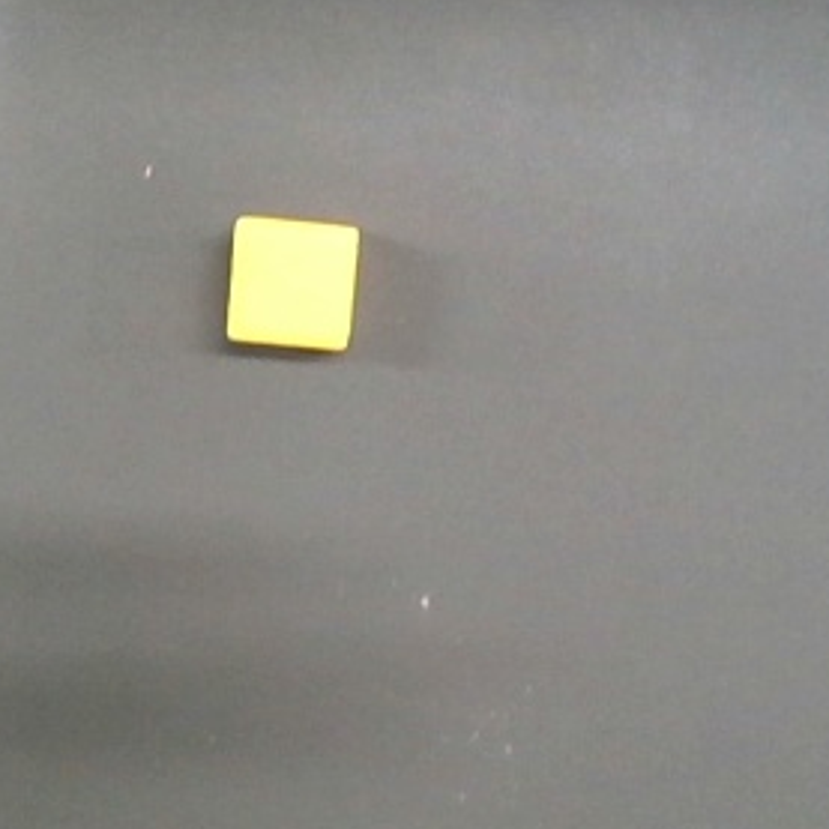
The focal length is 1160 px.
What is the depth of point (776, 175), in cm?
51.1
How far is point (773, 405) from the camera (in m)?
0.530
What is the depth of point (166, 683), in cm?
56.0
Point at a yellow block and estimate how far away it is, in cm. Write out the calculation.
Position in the image: (291, 288)
Edge pixels: (233, 279), (355, 290)
Span in pixels = sqrt((355 - 233)^2 + (290 - 279)^2) = 122 px
Real span ≈ 5.0 cm
Depth = focal length * real span / span in pixels = 1160 * 5.0 / 122 = 47.5 cm
